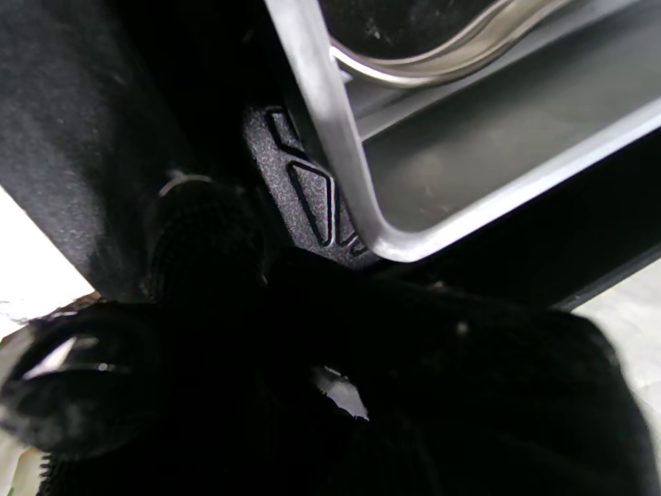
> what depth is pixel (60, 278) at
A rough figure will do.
39 centimeters
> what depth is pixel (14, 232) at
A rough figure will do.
32 centimeters
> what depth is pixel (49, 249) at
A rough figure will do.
36 centimeters
